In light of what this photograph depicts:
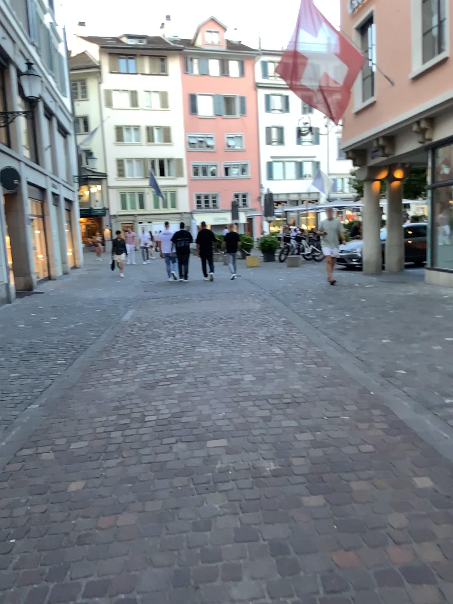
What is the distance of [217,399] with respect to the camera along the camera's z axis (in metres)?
3.90

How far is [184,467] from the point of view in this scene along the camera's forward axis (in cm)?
279

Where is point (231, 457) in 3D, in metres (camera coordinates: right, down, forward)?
(0.03, 0.93, 2.88)

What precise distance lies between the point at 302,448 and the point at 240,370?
170 centimetres

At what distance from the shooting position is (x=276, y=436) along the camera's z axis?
313 centimetres

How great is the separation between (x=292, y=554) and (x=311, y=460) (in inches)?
33.3

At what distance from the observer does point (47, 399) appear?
4211 mm

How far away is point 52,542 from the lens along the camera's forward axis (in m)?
2.16

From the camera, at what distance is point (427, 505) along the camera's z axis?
2289 mm

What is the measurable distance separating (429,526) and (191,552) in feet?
3.33

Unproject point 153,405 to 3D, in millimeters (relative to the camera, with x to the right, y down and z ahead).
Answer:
(-554, 848, 3834)

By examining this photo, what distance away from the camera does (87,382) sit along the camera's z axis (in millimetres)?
4590

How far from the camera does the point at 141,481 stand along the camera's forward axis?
8.73ft

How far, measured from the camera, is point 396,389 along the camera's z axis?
3885 millimetres

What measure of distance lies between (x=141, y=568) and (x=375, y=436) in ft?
5.51

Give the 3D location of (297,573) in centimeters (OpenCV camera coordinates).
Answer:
(27, 104, 187)
